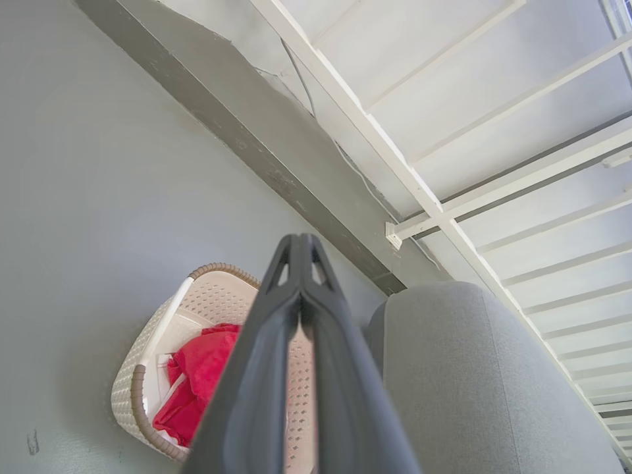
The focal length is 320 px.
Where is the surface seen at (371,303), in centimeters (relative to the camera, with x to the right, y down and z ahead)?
(15.6, 18.9, 93.9)

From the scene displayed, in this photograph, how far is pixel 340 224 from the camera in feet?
2.790

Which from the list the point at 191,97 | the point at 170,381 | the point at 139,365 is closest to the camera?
the point at 139,365

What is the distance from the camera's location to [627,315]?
1125 millimetres

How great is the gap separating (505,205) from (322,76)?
26.58 inches

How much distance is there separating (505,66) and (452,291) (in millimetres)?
550

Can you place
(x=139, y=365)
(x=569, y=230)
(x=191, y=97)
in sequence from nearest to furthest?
(x=139, y=365)
(x=191, y=97)
(x=569, y=230)

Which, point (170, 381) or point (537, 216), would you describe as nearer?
point (170, 381)

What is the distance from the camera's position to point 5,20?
17.21 inches

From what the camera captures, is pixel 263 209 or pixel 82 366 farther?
pixel 263 209

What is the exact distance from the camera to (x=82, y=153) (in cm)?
46.4

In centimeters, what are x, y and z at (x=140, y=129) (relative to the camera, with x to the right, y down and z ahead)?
(-32.9, -20.3, 56.4)

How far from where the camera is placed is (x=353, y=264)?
942 mm

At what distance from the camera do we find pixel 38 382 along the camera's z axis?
1.087ft

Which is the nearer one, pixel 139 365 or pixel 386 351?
pixel 139 365

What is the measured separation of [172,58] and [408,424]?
0.811m

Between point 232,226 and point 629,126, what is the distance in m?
0.896

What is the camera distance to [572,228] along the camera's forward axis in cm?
95.3

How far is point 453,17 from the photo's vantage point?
0.727 metres

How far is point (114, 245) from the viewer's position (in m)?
0.454

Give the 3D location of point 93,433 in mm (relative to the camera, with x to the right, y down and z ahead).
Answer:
(-263, 235, 355)

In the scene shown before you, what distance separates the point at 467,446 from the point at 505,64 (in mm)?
800

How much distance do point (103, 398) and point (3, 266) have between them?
0.659ft
